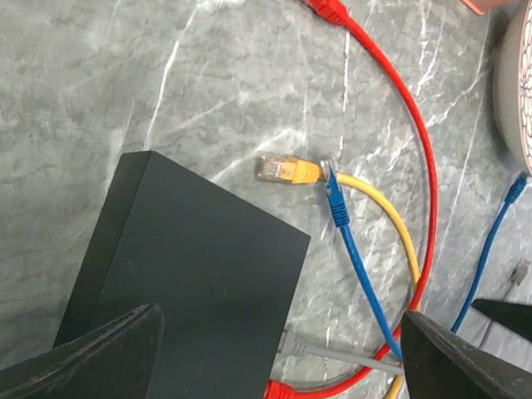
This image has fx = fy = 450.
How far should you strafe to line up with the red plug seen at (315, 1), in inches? My estimate is 0.5 in right.
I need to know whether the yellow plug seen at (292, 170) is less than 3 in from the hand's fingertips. No.
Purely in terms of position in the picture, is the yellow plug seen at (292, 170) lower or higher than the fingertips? In the picture, the yellow plug seen at (292, 170) appears higher than the fingertips.
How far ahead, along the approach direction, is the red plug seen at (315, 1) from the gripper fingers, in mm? 190 mm forward.
